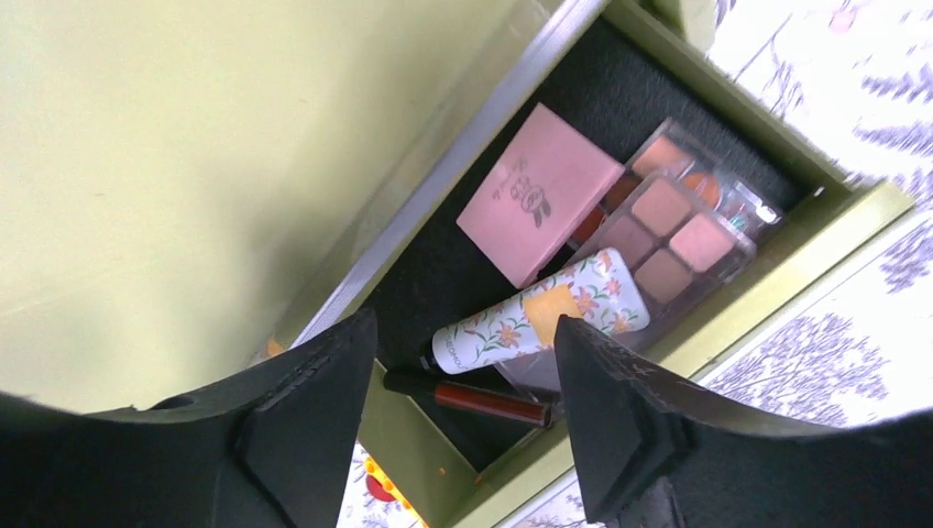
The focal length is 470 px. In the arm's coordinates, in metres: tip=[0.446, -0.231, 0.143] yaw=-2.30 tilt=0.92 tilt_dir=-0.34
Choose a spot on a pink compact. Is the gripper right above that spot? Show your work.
Pink compact: at (552, 176)
Going straight down, the gripper lands at: (537, 303)
Error right in the image ≈ 0.005 m
Error up in the image ≈ 0.058 m
Image right, in the arm's axes = (cos(yaw), sin(yaw)) = (cos(-2.30), sin(-2.30)) = (-0.666, -0.746)
Image up, in the arm's axes = (-sin(yaw), cos(yaw)) = (0.746, -0.666)
Move = error right · image right + error up · image up = 0.005 · (-0.666, -0.746) + 0.058 · (0.746, -0.666) = (0.040, -0.042) m
Target = tip + move = (0.446, -0.231) + (0.040, -0.042) = (0.486, -0.273) m
Distance to move = √(0.040² + (-0.042)²) = 0.058 m
Lined up (within 0.02 m)? 0.058 ≥ 0.02, so no
